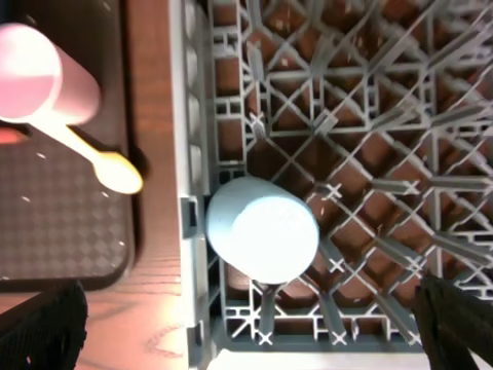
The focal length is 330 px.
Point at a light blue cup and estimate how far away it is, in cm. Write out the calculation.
Location: (261, 224)
Edges: (237, 267), (287, 192)
Span in pixels = √((287 - 237)² + (267 - 192)²) = 90 px
True span ≈ 5.8 cm
Depth = focal length · true span / span in pixels = 330 · 5.8 / 90 = 21.3 cm
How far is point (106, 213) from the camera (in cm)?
34.9
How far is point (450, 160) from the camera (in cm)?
30.4
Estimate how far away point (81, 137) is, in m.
0.350
